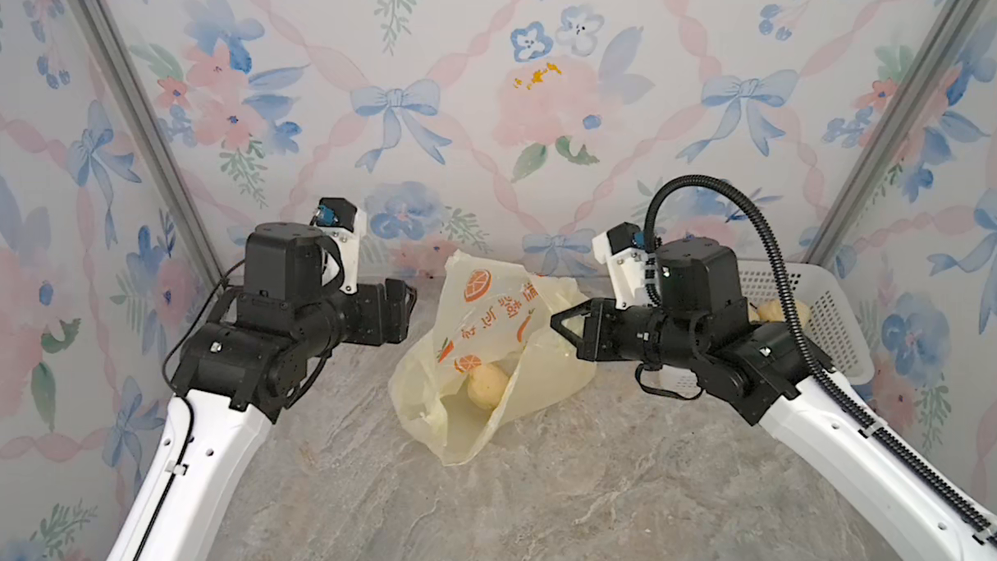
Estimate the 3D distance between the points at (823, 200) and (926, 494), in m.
0.837
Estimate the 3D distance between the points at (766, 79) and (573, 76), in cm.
30.3
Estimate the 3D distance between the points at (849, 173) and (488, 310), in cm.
70.1
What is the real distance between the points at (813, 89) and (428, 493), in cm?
87.3
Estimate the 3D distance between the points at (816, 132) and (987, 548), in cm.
80.9
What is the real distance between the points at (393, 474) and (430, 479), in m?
0.059
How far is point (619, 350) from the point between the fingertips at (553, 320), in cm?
11.2
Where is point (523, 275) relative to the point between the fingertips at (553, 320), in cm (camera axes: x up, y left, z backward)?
6.4, 2.8, -8.7
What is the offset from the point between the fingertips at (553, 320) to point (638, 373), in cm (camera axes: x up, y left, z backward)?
-5.9, -8.0, 8.3
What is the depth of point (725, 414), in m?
1.047
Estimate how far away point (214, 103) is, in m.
0.977
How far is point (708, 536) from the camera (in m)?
0.908
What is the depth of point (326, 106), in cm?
98.8
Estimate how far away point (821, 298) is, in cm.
110.7
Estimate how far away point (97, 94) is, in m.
0.890
